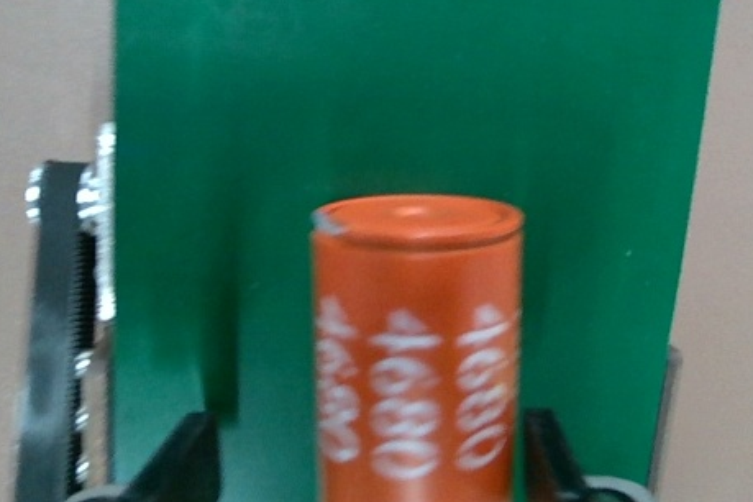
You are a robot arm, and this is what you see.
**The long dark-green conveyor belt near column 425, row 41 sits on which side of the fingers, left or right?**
right

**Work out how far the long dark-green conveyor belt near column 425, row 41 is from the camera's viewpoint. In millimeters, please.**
153 millimetres

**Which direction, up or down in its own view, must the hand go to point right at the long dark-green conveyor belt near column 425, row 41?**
up

